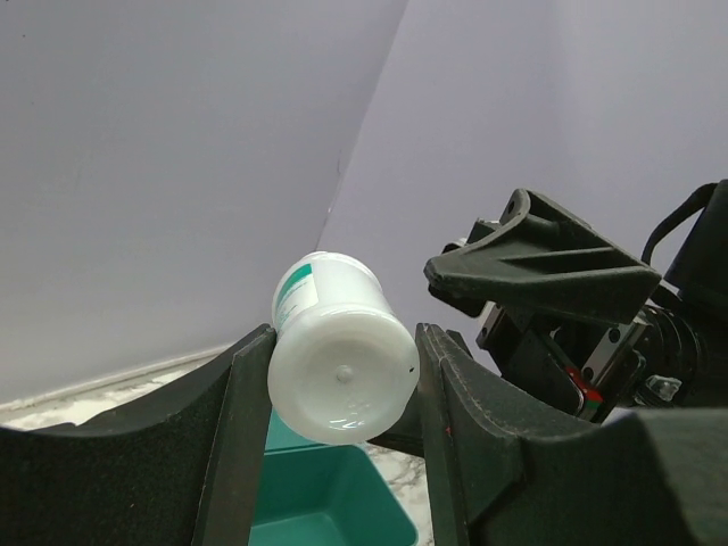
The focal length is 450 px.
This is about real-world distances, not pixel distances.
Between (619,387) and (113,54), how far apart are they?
0.58m

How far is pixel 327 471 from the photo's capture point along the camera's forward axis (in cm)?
60.1

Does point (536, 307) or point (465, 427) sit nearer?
point (465, 427)

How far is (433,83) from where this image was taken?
2.797ft

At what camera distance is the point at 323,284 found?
0.468 ft

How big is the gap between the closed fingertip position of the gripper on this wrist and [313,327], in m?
0.03

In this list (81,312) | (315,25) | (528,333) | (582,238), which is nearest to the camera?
(582,238)

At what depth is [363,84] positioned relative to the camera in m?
0.88

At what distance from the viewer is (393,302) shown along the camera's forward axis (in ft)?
3.09

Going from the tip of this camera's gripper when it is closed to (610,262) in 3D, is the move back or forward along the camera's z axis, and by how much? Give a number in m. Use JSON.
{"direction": "forward", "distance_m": 0.025}

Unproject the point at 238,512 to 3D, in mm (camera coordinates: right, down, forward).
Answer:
(-28, 51, 97)

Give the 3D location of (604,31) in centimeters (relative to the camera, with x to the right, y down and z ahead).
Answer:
(37.5, -39.3, 69.9)

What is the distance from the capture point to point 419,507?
71.1 cm

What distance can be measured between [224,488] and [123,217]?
24.44 inches

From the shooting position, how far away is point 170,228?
2.236 ft

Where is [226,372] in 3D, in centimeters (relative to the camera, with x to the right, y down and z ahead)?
(-3.2, 2.1, 10.0)

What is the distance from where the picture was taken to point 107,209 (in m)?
0.59

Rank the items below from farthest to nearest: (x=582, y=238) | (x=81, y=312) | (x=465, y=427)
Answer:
(x=81, y=312) > (x=582, y=238) > (x=465, y=427)

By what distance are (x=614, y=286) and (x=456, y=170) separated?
72.6 cm

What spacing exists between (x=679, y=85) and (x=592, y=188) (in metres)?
0.18

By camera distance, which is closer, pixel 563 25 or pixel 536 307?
pixel 536 307

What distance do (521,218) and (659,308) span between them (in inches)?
3.88

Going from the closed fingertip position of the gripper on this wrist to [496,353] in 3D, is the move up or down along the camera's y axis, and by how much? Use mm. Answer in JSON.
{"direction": "down", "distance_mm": 24}

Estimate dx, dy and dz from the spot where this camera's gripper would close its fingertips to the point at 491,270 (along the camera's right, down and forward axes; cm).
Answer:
(4.9, -2.1, 0.3)

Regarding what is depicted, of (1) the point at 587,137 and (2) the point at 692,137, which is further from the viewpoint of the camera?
(1) the point at 587,137

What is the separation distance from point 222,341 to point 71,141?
1.671 feet

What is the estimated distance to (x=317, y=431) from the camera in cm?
13.0
